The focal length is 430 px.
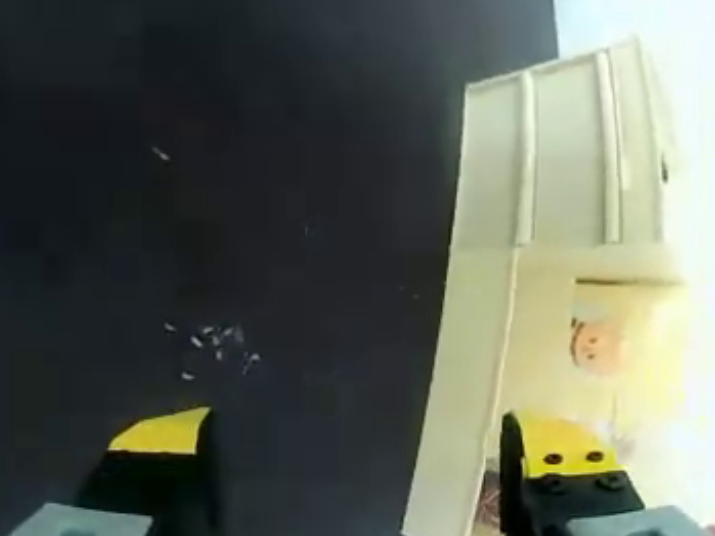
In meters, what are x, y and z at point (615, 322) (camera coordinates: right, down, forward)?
(0.202, 0.048, 0.297)

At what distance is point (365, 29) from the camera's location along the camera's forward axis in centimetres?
24.3

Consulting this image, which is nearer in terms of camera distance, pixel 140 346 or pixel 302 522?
pixel 140 346

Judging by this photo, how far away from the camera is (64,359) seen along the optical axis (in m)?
0.139

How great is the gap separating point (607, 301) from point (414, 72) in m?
0.232

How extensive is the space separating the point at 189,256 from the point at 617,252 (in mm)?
229

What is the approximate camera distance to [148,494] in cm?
7.0

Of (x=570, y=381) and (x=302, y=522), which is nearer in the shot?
(x=302, y=522)

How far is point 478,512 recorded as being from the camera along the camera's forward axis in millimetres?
259

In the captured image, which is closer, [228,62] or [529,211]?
[228,62]

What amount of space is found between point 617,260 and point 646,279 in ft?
0.247

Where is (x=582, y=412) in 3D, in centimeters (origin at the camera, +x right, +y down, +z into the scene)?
(17.2, 11.7, 29.1)

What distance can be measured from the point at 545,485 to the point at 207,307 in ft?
0.497

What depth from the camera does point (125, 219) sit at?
0.513 feet

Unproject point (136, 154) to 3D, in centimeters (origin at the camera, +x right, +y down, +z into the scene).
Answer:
(-9.1, -4.4, 15.7)

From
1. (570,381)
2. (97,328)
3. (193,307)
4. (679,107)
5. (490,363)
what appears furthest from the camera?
(679,107)

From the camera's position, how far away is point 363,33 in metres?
0.241

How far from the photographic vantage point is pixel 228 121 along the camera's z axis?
18.5cm

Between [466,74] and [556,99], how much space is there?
91 millimetres

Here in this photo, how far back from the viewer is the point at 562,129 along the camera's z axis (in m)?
0.246

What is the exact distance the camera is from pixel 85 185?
0.144 metres

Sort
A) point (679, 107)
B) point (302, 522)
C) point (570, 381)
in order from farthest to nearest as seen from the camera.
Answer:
point (679, 107) > point (570, 381) > point (302, 522)

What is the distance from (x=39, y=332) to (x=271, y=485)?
0.135 metres
